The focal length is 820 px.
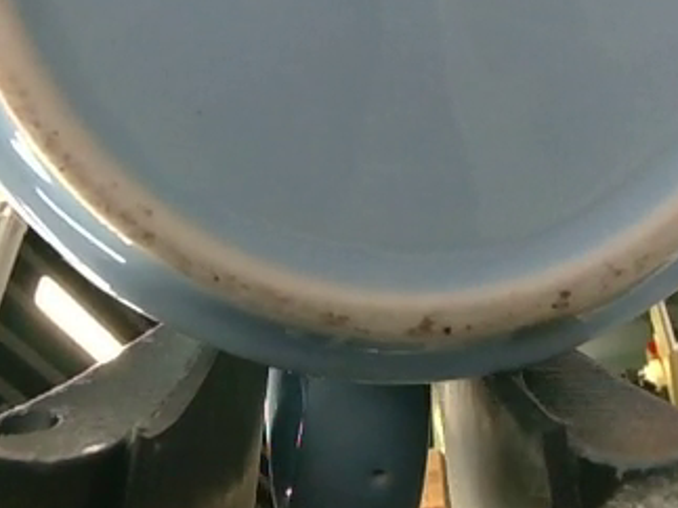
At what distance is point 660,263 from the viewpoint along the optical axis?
0.247 feet

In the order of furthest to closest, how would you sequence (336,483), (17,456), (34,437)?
1. (336,483)
2. (34,437)
3. (17,456)

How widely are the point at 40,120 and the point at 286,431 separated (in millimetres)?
54

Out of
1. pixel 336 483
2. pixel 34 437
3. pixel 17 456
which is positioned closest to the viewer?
pixel 17 456

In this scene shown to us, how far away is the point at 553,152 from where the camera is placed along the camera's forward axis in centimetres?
7.4

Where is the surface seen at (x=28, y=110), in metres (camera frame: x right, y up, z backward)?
(-0.028, 0.013, -0.073)

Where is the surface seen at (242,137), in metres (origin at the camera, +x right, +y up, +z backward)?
(-0.009, 0.011, -0.074)

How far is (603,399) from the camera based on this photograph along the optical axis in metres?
0.081

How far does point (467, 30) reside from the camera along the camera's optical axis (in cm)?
7.4

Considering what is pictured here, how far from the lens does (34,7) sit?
0.241 feet

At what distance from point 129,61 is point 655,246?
0.168 ft

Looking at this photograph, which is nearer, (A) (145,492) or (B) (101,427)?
(A) (145,492)

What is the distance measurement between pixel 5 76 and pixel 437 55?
39 millimetres

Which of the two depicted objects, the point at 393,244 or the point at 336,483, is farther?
the point at 336,483

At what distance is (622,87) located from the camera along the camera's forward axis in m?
0.074

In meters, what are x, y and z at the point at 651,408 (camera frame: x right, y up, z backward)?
(0.030, -0.015, -0.079)

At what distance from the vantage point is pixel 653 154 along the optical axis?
75mm

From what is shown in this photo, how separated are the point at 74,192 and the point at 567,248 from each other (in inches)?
1.77

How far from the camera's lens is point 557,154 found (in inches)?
2.93

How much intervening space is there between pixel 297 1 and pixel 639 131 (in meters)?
0.034

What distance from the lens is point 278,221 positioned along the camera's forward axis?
7.5 cm

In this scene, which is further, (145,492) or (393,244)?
(393,244)
